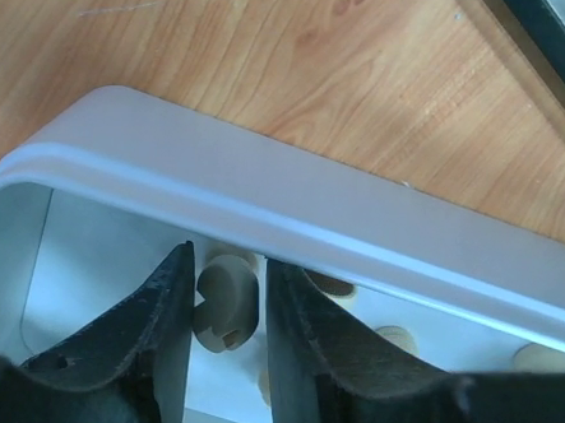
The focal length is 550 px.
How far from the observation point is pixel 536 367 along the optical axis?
0.583ft

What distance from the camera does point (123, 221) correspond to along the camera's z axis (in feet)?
0.52

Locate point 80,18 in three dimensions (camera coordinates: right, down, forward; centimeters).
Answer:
(-5.2, -5.0, 13.6)

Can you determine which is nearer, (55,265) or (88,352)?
(88,352)

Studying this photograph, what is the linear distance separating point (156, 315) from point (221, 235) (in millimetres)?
18

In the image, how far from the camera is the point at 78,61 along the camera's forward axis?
14.1cm

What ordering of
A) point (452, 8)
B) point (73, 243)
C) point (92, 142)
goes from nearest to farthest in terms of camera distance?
point (92, 142) < point (452, 8) < point (73, 243)

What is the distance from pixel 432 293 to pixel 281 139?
6.4 cm

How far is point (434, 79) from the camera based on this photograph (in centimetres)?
14.7

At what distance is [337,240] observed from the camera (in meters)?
0.11

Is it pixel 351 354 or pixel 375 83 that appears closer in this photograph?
pixel 351 354

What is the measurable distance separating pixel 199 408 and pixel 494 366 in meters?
0.10

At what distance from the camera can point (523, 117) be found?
0.499ft

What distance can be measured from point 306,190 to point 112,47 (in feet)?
0.21

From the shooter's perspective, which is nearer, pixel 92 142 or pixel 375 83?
pixel 92 142

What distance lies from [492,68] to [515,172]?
3.1 cm

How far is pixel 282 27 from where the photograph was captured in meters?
0.14

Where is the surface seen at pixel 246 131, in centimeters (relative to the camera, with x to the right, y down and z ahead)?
(-1.0, -2.1, 14.8)

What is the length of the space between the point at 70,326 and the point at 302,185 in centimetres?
9.8

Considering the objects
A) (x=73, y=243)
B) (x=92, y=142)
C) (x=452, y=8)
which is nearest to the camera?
(x=92, y=142)

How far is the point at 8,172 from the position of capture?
9.1cm

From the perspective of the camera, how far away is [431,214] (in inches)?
5.58

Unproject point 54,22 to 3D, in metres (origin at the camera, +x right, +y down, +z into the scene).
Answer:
(-0.059, -0.049, 0.136)
